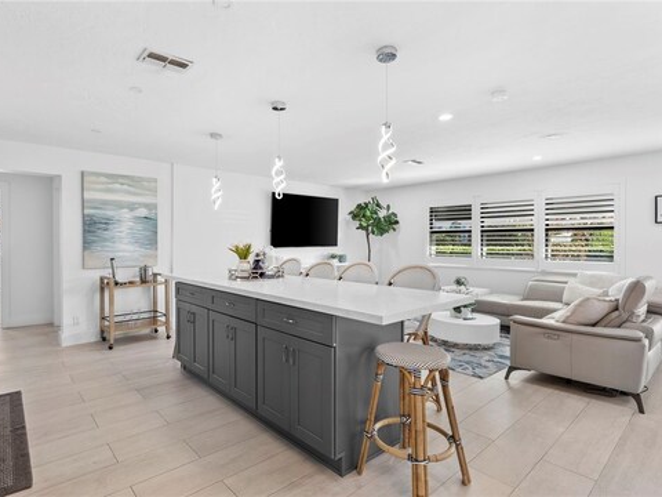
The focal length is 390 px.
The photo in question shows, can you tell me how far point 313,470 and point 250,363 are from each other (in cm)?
80

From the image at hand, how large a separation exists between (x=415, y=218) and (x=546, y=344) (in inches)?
176

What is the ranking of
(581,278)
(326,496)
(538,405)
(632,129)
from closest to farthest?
(326,496)
(538,405)
(632,129)
(581,278)

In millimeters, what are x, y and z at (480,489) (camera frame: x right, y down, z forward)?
(747, 1221, 2079)

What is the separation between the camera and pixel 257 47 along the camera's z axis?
7.32ft

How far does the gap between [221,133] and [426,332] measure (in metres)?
2.76

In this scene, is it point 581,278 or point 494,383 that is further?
point 581,278

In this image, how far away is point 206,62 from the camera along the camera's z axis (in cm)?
239

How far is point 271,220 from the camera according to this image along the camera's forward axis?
6.78m

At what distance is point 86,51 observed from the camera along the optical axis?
2.17 meters

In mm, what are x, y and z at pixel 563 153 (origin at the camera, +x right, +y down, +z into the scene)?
(2894, -1192, 5282)

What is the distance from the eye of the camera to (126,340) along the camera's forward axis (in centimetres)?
470

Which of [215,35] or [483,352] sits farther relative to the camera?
[483,352]

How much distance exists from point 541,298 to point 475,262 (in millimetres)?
1415

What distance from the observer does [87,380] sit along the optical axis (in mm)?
3320

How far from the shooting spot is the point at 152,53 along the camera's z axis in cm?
222

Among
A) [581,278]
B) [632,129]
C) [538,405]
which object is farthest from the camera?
[581,278]

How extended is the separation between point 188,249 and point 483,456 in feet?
14.7

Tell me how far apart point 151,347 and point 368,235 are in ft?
16.0

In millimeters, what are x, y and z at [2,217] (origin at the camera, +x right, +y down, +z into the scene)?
(-4668, -441, 5075)

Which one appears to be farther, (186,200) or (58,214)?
(186,200)

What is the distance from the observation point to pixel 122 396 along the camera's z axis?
3004 millimetres

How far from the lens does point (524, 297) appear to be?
19.3 feet
